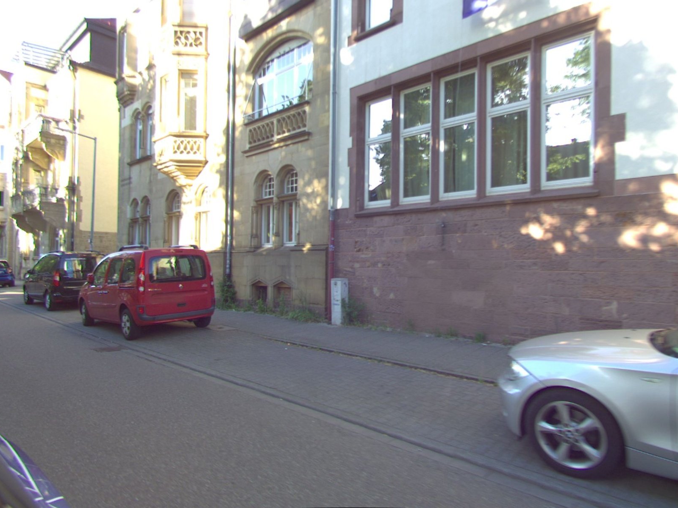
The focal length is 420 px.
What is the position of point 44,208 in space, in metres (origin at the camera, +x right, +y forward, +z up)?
(-15.64, 23.13, 2.35)

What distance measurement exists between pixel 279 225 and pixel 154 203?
7121 millimetres

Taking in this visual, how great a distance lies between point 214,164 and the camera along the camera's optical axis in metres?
13.3

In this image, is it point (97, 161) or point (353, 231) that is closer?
point (353, 231)

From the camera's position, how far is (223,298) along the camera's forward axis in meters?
12.4

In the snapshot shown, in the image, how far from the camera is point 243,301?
12226 mm

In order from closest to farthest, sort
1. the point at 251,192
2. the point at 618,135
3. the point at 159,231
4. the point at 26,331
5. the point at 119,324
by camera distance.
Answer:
the point at 618,135 < the point at 119,324 < the point at 26,331 < the point at 251,192 < the point at 159,231

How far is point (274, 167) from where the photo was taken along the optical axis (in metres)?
11.5

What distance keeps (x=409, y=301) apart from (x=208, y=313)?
4287mm

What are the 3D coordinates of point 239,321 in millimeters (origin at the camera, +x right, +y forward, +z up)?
(-2435, 10479, -1621)

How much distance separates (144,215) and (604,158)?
1616cm

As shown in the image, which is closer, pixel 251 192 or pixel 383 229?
pixel 383 229

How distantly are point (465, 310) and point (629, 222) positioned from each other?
3.03 metres

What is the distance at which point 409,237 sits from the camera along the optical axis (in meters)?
8.50

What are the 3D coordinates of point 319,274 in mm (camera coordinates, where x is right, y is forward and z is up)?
(-449, 10088, -487)

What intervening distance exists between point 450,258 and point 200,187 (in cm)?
938

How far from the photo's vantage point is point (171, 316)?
8640 mm

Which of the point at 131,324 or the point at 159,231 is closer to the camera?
the point at 131,324

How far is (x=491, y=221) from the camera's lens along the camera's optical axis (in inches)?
289

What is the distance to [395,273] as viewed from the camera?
8711mm

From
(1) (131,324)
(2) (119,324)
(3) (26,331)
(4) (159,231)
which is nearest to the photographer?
(1) (131,324)

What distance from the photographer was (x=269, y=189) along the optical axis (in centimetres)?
1246

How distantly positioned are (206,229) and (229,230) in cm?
202
